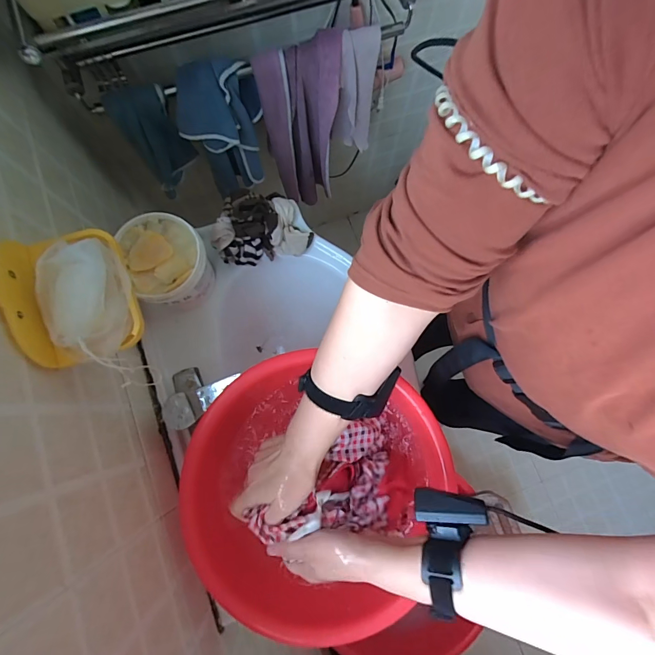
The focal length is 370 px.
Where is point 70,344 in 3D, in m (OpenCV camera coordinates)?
(-0.245, 0.016, 0.348)

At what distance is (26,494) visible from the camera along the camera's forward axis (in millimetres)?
288

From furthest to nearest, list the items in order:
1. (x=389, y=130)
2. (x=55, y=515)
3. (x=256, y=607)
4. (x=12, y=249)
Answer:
(x=389, y=130) → (x=256, y=607) → (x=12, y=249) → (x=55, y=515)

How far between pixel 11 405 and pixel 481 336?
18.31 inches

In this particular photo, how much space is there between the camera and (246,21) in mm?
581

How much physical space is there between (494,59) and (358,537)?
0.417m

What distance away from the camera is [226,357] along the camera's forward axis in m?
0.706

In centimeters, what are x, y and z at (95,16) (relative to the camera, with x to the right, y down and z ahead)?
(-30.0, -40.2, 47.2)

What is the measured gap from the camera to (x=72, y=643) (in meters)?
0.286

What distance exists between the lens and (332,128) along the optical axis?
2.430 ft

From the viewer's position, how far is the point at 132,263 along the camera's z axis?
20.22 inches

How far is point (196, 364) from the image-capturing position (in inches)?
27.37

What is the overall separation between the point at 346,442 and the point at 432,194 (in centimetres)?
34.3

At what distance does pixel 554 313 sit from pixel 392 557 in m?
0.274

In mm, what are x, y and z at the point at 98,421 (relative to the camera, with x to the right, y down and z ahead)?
(-262, 108, 418)

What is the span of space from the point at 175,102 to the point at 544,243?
24.77 inches

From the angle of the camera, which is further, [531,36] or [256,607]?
[256,607]

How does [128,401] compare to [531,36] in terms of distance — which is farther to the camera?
[128,401]

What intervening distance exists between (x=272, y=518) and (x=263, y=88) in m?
0.662

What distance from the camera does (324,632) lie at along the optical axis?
1.427ft

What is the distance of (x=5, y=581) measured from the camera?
0.823 ft

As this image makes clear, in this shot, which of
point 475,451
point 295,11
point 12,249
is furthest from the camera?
point 475,451

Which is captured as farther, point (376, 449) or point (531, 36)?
point (376, 449)
